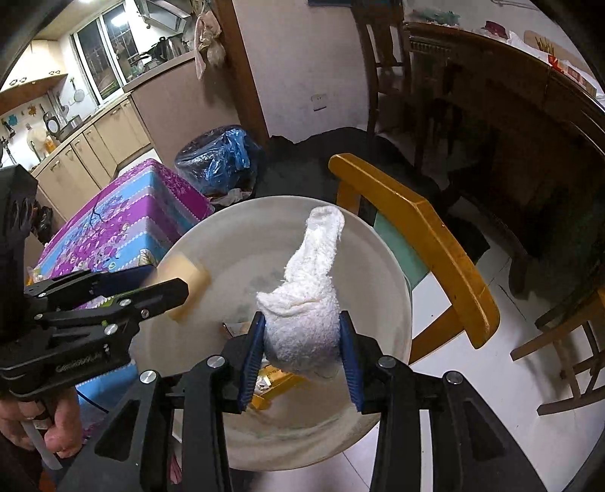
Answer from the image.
For my depth test, please say which of the bucket at column 377, row 284 and the white cloth at column 306, row 303 is the farther object.
=> the bucket
how far apart the bucket at column 377, row 284 and the white cloth at column 306, row 303
=> 4.5 in
need distance the yellow wooden chair at column 415, row 227 to pixel column 228, row 396
=> 8.1 in
Camera distance of the yellow wooden chair at column 415, row 227?
=> 8.0 in
